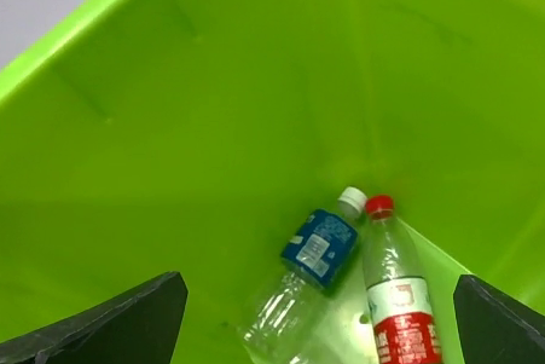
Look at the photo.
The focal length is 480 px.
Sliding the bin @ (503, 82) over to the bottle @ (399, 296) would move it in the image in this vertical direction: down.
To be in the horizontal centre of the wrist-camera image, the bottle would need to be nudged to the left.
Horizontal move in the image needed to bring the bottle to the bin @ (503, 82): right.
